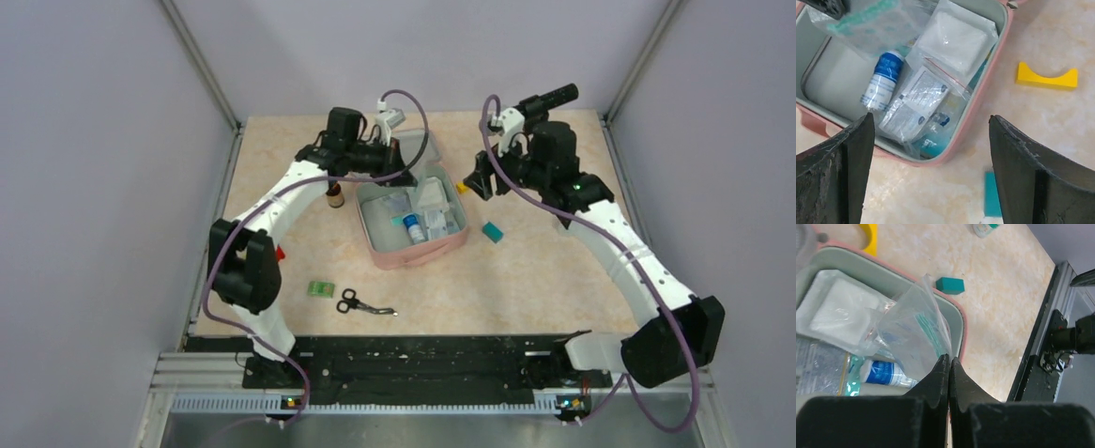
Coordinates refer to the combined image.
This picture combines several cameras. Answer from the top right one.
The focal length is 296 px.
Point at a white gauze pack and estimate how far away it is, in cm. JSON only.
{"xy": [953, 41], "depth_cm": 38.7}
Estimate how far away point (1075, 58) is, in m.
0.408
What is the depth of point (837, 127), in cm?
32.9
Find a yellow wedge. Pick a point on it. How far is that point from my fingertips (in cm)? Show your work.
Where the fingertips would meet: at (931, 121), depth: about 14.9 cm
Yellow wedge: at (1047, 77), depth: about 40.5 cm
Ahead = object depth - fingertip depth = 40.5 - 14.9 = 25.6 cm
Right of the fingertips: about 15.2 cm
Down from the fingertips: about -2.5 cm
Distance = sqrt(ahead^2 + right^2 + down^2) = sqrt(25.6^2 + 15.2^2 + (-2.5)^2) = 29.9 cm
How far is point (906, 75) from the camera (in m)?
0.401
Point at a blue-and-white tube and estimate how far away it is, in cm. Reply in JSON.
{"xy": [881, 78], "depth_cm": 38.3}
